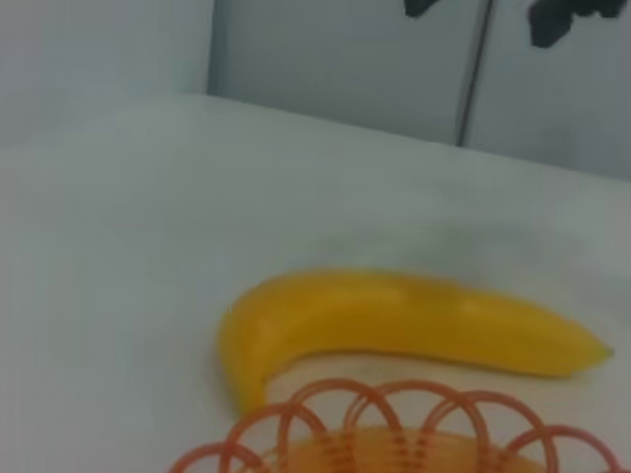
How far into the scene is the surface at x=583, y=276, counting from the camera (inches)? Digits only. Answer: 26.3
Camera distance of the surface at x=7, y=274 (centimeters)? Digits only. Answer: 55.3
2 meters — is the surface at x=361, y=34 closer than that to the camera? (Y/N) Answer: Y.
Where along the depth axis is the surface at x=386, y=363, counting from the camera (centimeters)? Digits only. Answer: 51.9
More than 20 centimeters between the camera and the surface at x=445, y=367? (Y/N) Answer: Y.
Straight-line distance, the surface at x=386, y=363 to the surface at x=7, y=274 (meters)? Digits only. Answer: 0.200
